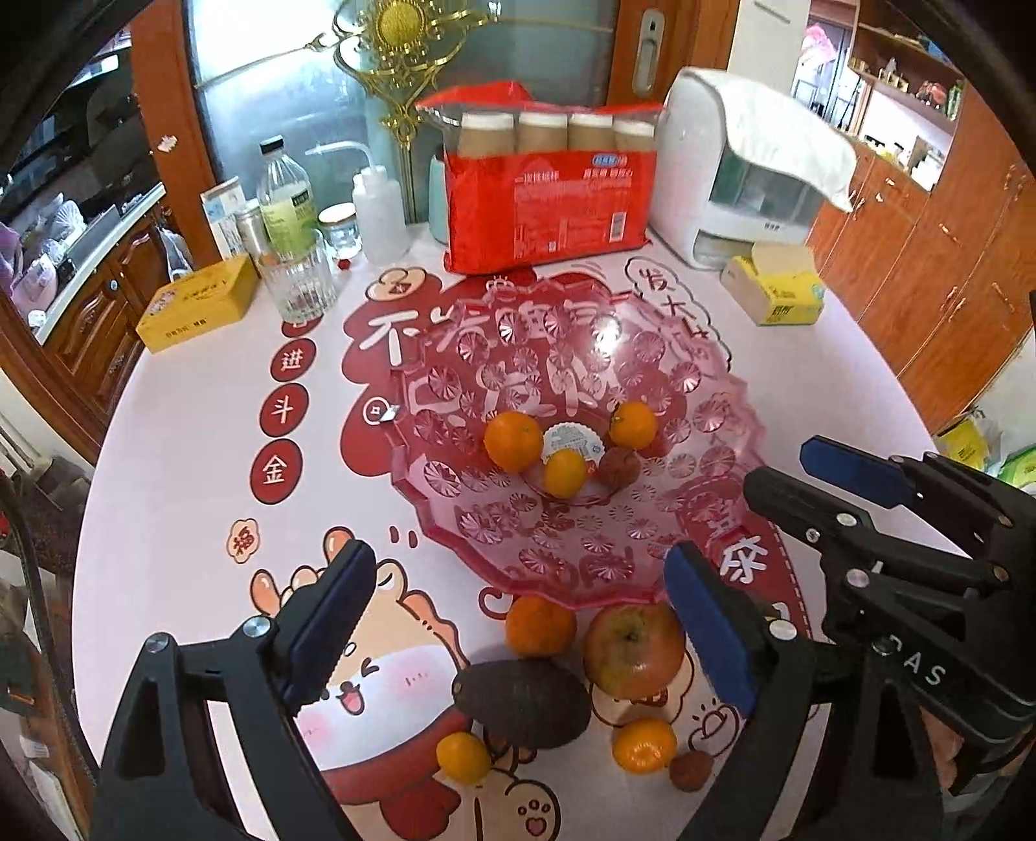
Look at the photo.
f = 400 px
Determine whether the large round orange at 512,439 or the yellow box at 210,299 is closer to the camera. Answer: The large round orange, by the look of it.
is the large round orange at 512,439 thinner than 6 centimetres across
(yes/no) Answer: Yes.
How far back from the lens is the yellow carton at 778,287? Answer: 41.1 centimetres from the camera.
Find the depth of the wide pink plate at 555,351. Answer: 35.8 centimetres from the camera.
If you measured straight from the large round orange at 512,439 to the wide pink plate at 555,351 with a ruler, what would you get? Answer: Estimated: 11.6 centimetres.
